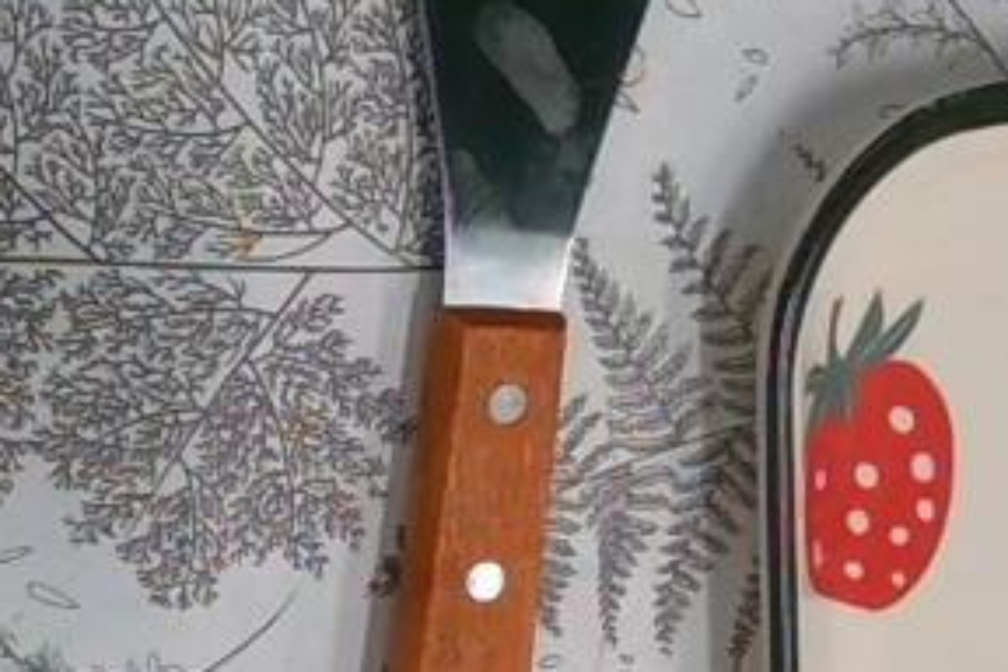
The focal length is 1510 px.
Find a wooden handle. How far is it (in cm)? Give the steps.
Location: (498, 351)
Edge pixels: (392, 621), (535, 636)
Apparent size = √((535 − 392)² + (636 − 621)²) = 144 px
Physical size ≈ 2.5 cm
Depth = focal length × physical size ÷ apparent size = 1510 × 2.5 ÷ 144 = 26.2 cm
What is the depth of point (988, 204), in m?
0.284
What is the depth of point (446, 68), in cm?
23.7
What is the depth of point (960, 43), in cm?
27.6
